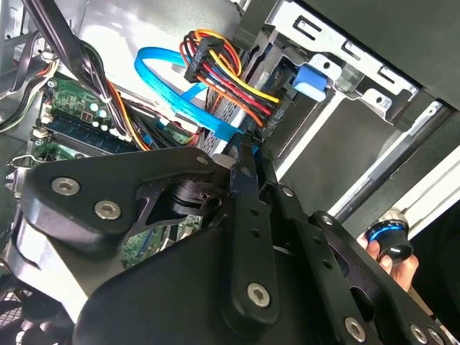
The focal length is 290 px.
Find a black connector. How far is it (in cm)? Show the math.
Pixel: (210, 43)
Opposite edges: (188, 81), (216, 38)
Size in the image = sqrt((216 - 188)**2 + (81 - 38)**2) = 51 px
Physical size ~ 2.5 cm
Depth = focal length * physical size / size in the image = 290 * 2.5 / 51 = 14.2 cm
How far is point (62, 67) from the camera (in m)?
0.271
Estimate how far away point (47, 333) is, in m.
0.298
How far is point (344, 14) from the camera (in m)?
0.111
